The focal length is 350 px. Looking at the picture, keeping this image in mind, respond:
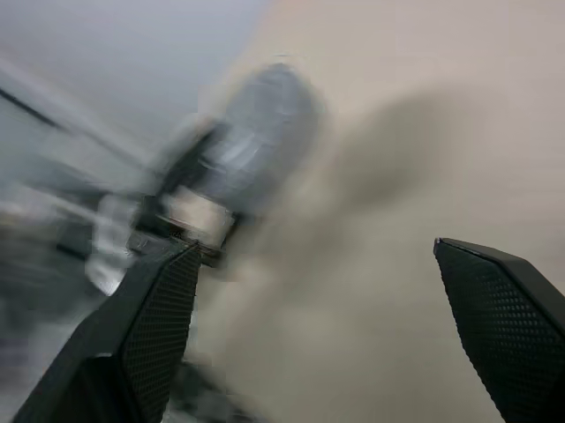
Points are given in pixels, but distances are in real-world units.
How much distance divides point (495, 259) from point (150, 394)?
7.7 cm

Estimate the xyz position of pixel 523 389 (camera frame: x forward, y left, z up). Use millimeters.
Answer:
(67, -48, -35)

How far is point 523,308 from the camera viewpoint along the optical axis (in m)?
0.066

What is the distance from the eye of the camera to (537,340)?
63 millimetres

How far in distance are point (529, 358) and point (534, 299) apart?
0.011m

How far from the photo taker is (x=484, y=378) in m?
0.080

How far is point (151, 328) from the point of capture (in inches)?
2.64

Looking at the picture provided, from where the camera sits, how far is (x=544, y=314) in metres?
0.062

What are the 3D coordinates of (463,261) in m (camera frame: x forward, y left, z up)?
(0.088, -0.047, -0.013)

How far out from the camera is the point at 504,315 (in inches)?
2.82

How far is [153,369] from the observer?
0.067 meters

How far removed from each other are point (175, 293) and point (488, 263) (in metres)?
0.071

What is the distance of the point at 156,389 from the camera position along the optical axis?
68 mm

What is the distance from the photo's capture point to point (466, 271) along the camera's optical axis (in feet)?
0.284

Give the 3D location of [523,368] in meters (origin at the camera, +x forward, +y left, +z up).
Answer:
(0.066, -0.047, -0.031)
